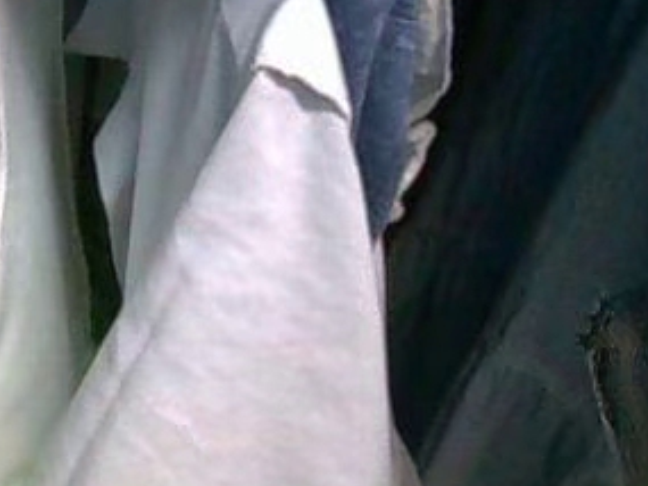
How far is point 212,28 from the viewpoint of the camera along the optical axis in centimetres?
22.6

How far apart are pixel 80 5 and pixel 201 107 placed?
163 millimetres

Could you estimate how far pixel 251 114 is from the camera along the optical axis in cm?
20.0

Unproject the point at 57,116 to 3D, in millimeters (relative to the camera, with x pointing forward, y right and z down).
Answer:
(312, -92, -44)

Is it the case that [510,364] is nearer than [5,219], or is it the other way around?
[5,219]

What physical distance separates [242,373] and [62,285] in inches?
4.96

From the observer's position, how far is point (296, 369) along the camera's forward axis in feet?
0.715

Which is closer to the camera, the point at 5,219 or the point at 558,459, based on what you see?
the point at 5,219

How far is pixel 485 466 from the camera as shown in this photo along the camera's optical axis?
48.4 centimetres

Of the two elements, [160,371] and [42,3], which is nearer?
[160,371]

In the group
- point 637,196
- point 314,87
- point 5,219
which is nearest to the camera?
point 314,87

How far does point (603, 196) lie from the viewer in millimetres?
410

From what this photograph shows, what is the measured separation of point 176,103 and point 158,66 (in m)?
0.032

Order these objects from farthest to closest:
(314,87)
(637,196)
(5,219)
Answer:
(637,196) > (5,219) > (314,87)

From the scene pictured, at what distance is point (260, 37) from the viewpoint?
0.673ft

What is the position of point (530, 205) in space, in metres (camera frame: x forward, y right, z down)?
(0.445, 0.095, -0.017)

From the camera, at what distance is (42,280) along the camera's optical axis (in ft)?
0.998

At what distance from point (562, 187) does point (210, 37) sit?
0.239 m

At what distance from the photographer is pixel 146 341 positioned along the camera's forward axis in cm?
21.1

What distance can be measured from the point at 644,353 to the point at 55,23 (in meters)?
0.274

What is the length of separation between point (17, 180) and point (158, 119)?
0.196 ft

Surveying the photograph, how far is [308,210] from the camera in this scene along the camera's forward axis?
8.18 inches

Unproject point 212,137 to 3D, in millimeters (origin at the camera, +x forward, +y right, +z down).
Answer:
(209, -26, -24)
